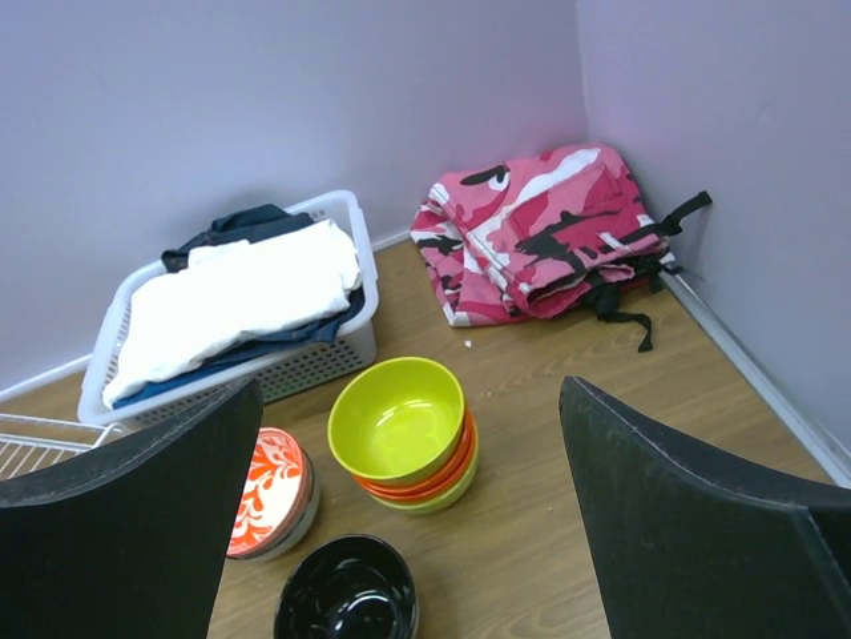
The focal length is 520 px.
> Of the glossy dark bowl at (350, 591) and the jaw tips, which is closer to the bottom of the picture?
the glossy dark bowl at (350, 591)
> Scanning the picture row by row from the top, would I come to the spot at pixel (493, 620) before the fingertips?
no
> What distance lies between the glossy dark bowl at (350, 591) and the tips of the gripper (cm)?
34.8 centimeters
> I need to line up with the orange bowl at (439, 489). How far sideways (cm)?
1.5 centimeters to the right
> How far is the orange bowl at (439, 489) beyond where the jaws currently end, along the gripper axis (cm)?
8.3 centimeters
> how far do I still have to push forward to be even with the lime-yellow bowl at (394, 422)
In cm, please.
14.8 centimeters
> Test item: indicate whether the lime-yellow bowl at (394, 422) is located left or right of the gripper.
left
